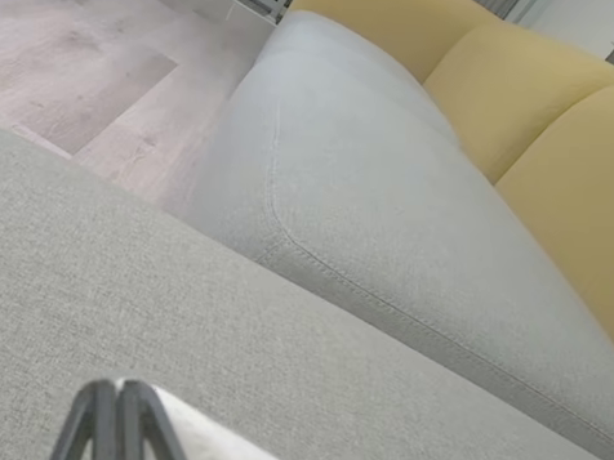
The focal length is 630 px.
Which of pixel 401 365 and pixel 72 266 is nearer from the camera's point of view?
pixel 72 266

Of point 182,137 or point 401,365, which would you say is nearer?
point 401,365

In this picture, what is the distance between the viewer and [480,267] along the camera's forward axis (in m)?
0.784

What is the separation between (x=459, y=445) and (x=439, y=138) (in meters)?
1.183

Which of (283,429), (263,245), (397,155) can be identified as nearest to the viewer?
(283,429)

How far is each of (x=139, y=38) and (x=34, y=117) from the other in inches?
45.90

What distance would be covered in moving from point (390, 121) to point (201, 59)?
1.629 m

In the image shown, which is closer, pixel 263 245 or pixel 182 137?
pixel 263 245

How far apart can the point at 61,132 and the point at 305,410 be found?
47.75 inches

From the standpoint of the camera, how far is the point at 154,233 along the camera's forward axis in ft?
1.232

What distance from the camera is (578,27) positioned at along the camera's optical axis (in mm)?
2862

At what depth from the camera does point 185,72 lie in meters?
2.365

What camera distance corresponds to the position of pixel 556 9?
316.9cm

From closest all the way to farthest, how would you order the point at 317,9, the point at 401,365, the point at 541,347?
the point at 401,365, the point at 541,347, the point at 317,9

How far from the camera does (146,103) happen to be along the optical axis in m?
1.838

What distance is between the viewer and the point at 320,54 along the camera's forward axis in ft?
5.396

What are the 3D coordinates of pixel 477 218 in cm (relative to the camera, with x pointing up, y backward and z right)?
(1.1, -101.1, 23.1)

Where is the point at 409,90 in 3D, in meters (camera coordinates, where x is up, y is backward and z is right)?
(0.392, -2.081, 0.275)

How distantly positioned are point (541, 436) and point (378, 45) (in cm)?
259.6

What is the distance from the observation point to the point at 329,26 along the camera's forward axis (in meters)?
2.484

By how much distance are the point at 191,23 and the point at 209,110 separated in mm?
1244

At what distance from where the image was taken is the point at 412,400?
0.373 m

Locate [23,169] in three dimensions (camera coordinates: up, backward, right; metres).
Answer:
(0.039, -0.353, -0.162)
